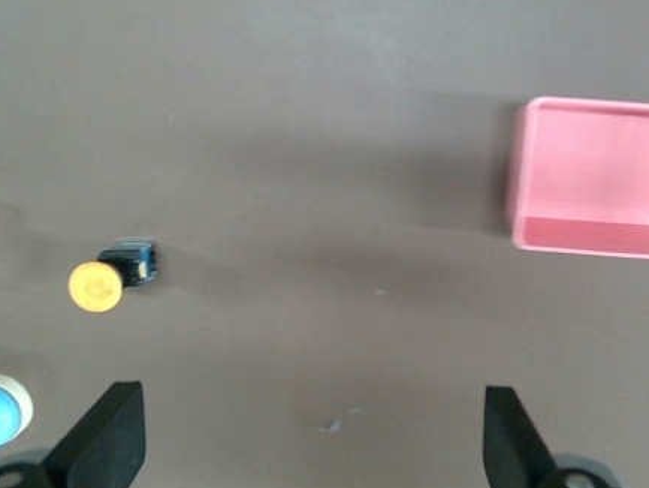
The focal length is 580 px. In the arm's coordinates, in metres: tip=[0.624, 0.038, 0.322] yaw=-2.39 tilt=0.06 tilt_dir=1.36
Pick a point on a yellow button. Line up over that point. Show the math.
Yellow button: at (93, 283)
Where the gripper would land: (361, 201)
Offset right in the picture ≈ -0.198 m
Offset up in the picture ≈ -0.048 m
Picture right, in the arm's axes = (cos(yaw), sin(yaw)) = (cos(-2.39), sin(-2.39)) = (-0.731, -0.683)
Picture up, in the arm's axes = (-sin(yaw), cos(yaw)) = (0.683, -0.731)
Move = offset right × picture right + offset up × picture up = -0.198 × (-0.731, -0.683) + (-0.048) × (0.683, -0.731) = (0.112, 0.170) m
Target = tip + move = (0.624, 0.038) + (0.112, 0.170) = (0.736, 0.208) m
Distance to move = √(0.112² + 0.170²) = 0.204 m
Lined up to begin with (within 0.02 m)? 0.204 ≥ 0.02, so no
